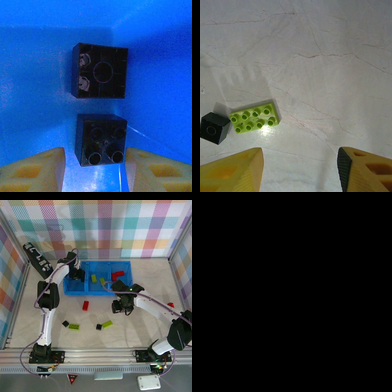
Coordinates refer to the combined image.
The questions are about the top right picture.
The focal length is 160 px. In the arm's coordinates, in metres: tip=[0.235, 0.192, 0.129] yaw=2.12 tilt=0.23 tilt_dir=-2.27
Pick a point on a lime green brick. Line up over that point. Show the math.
Lime green brick: at (254, 116)
Where the gripper would land: (307, 102)
Offset right in the image ≈ -0.068 m
Offset up in the image ≈ -0.017 m
Image right, in the arm's axes = (cos(yaw), sin(yaw)) = (cos(2.12), sin(2.12)) = (-0.522, 0.853)
Image up, in the arm's axes = (-sin(yaw), cos(yaw)) = (-0.853, -0.522)
Move = offset right × image right + offset up × image up = -0.068 × (-0.522, 0.853) + (-0.017) × (-0.853, -0.522) = (0.050, -0.049) m
Goal = tip + move = (0.235, 0.192) + (0.050, -0.049) = (0.285, 0.143) m
Distance to move = √(0.050² + (-0.049)²) = 0.070 m
Lined up to begin with (within 0.02 m)? 0.070 ≥ 0.02, so no
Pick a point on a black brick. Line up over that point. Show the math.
Black brick: at (212, 128)
Where the gripper would land: (307, 102)
Offset right in the image ≈ -0.125 m
Offset up in the image ≈ -0.032 m
Image right, in the arm's axes = (cos(yaw), sin(yaw)) = (cos(2.12), sin(2.12)) = (-0.522, 0.853)
Image up, in the arm's axes = (-sin(yaw), cos(yaw)) = (-0.853, -0.522)
Move = offset right × image right + offset up × image up = -0.125 × (-0.522, 0.853) + (-0.032) × (-0.853, -0.522) = (0.093, -0.090) m
Goal = tip + move = (0.235, 0.192) + (0.093, -0.090) = (0.328, 0.102) m
Distance to move = √(0.093² + (-0.090)²) = 0.129 m
Lined up to begin with (within 0.02 m)? 0.129 ≥ 0.02, so no
